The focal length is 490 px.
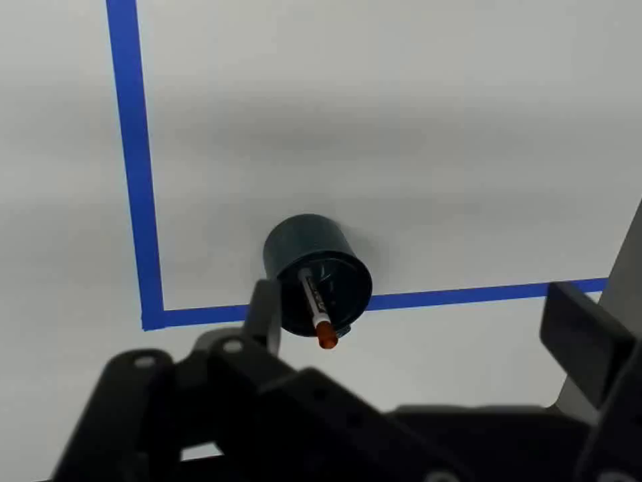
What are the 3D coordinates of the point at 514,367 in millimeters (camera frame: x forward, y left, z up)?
(755, -297, -194)

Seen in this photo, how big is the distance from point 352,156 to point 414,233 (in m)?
0.131

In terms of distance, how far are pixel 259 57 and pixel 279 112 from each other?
5.4cm

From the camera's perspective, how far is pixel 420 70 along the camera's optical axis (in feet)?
1.603

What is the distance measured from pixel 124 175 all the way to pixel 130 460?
0.435 meters

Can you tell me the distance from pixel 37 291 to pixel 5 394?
15.4 cm

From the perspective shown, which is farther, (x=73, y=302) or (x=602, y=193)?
(x=602, y=193)

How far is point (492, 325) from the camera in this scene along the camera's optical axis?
69.6 cm

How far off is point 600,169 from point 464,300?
0.230m

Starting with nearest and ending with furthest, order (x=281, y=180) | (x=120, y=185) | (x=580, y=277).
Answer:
(x=120, y=185) → (x=281, y=180) → (x=580, y=277)

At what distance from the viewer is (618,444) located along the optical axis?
0.077 meters

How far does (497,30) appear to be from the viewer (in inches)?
19.15

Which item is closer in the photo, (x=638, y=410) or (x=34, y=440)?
(x=638, y=410)

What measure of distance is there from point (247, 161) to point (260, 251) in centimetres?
10.8

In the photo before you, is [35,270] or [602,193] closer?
[35,270]

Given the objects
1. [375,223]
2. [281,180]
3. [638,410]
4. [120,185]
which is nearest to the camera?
[638,410]

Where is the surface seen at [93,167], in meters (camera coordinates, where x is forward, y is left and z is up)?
(0.463, 0.215, 0.070)

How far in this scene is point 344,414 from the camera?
86 mm

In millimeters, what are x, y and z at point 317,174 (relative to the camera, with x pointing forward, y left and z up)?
(519, 4, 71)

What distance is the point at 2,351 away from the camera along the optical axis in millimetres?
538

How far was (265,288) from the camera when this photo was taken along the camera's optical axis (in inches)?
5.87

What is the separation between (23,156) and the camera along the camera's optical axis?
44.3cm

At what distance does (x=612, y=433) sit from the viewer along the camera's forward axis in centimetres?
8.0
